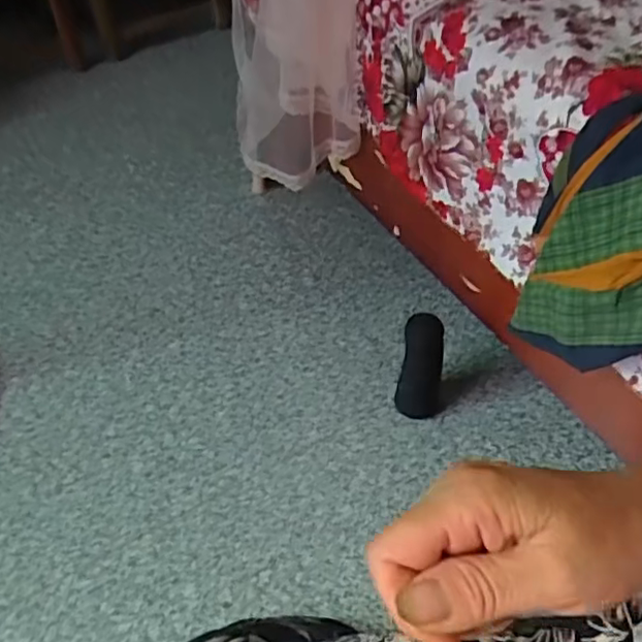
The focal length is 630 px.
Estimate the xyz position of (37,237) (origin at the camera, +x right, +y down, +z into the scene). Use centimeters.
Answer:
(-54.4, -15.9, 121.0)

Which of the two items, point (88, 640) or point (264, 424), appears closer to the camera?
point (88, 640)

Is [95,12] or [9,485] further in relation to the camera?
[95,12]

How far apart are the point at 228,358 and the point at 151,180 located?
1.691 feet

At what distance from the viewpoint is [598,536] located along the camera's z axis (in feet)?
0.690

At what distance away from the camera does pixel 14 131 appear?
1.460m

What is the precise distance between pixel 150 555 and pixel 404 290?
595 mm

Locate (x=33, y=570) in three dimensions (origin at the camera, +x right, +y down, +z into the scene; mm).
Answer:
(-362, 314, 794)

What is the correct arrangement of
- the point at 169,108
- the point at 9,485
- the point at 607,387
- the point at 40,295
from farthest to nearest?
the point at 169,108 → the point at 40,295 → the point at 9,485 → the point at 607,387

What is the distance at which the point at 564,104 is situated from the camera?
599mm

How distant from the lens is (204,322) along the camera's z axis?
1.060m

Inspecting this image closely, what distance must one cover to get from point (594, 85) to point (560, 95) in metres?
0.029

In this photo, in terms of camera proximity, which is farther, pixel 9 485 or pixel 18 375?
pixel 18 375

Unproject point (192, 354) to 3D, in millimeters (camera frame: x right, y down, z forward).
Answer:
(-207, 54, 1016)

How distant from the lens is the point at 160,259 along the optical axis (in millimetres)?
1164

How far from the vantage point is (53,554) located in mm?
807

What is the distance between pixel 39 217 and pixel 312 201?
21.26 inches

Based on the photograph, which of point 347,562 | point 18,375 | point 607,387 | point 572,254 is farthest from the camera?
point 18,375

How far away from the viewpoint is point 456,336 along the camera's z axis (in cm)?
103.7

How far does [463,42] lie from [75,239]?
83.3 centimetres

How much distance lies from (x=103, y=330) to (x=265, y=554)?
477 millimetres

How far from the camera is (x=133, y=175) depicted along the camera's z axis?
1.319 meters

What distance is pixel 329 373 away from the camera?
98.8cm
